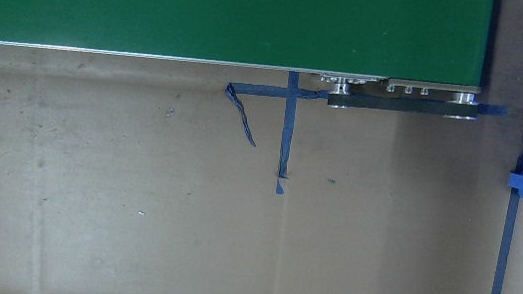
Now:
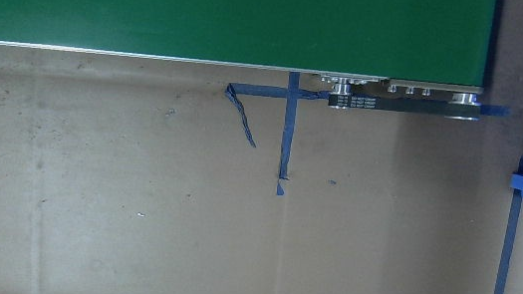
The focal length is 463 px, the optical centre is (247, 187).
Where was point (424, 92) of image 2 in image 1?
[423, 91]
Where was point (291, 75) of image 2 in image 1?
[290, 74]
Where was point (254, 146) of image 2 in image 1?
[254, 144]
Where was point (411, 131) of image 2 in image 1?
[410, 130]
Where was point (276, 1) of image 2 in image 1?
[276, 1]
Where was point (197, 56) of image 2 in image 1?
[198, 55]
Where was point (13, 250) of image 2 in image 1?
[14, 248]
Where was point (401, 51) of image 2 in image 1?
[400, 51]
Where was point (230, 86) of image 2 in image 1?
[230, 85]
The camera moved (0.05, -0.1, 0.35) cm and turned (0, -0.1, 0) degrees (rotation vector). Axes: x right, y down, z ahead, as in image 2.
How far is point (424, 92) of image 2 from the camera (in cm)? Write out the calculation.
In image 1: (423, 91)
Lens distortion: small
With the camera's turn undone = (423, 91) rotated by (0, 0.1, 0) degrees = (424, 91)
Parallax in y = 91 − 92 = -1 px, too small to triangulate
Depth ≈ 38.6 cm
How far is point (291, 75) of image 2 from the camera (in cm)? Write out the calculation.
In image 1: (290, 74)
Lens distortion: small
With the camera's turn undone = (290, 74) rotated by (0, 0.1, 0) degrees = (291, 74)
Parallax in y = 74 − 75 = -1 px, too small to triangulate
Depth ≈ 44.9 cm
